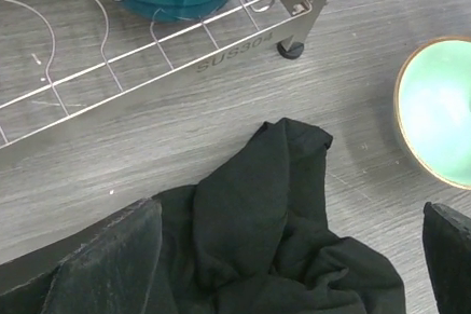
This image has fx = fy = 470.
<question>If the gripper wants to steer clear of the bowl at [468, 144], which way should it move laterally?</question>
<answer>left</answer>
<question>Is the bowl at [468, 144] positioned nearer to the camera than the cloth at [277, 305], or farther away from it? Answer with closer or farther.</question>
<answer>farther</answer>
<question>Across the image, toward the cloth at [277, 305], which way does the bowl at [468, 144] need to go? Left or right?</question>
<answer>left</answer>
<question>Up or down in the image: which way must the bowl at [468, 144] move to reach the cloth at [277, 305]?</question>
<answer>down</answer>
